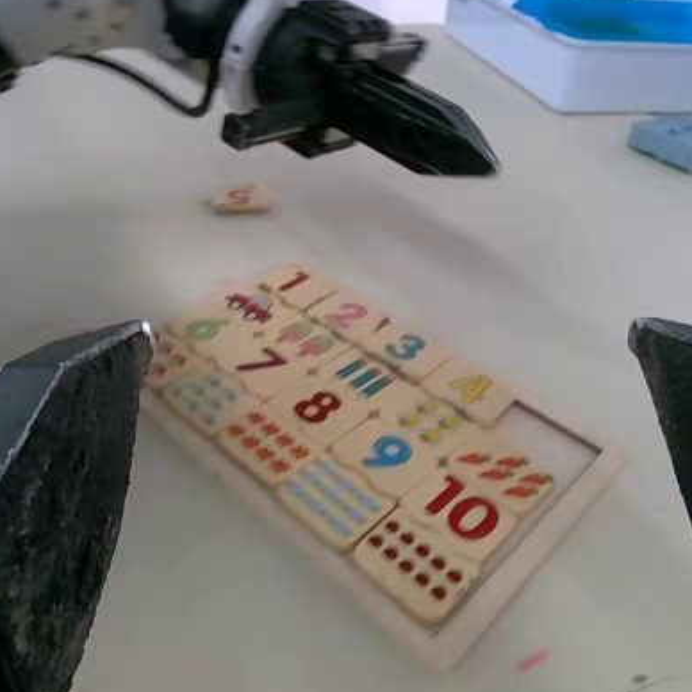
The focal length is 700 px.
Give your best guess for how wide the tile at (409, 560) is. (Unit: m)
0.036 m
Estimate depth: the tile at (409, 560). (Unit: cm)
23.1 cm
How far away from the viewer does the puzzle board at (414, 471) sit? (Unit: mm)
263 mm
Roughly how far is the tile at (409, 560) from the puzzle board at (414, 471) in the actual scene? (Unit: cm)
4.0 cm
